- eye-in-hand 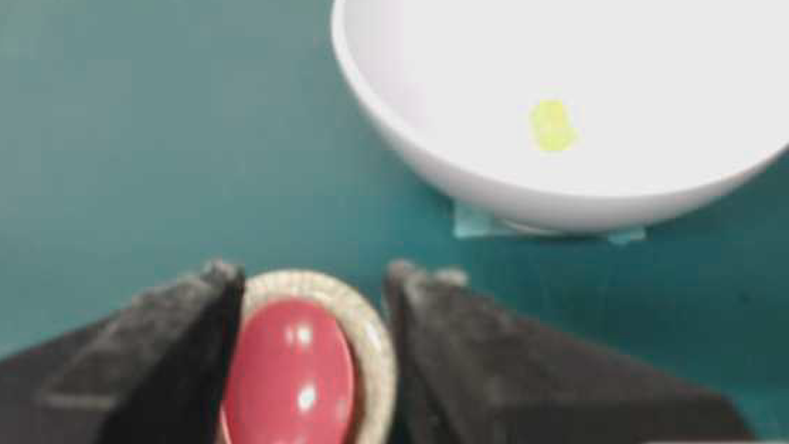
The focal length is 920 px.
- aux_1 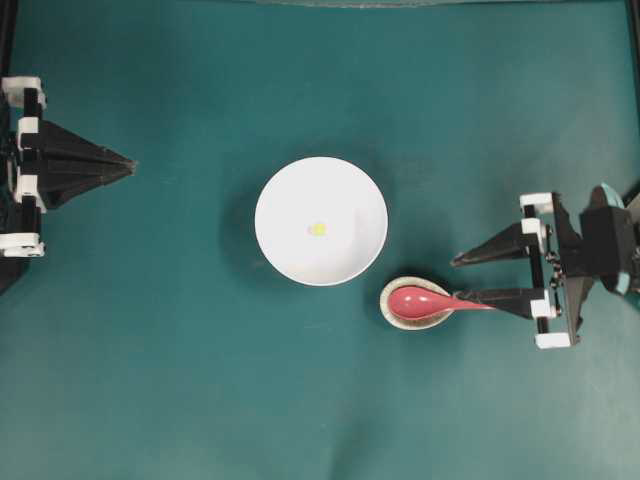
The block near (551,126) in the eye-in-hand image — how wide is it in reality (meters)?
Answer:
0.014 meters
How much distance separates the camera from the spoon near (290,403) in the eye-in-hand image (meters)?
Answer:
0.259 meters
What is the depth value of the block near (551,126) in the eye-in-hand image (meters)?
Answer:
0.326 meters
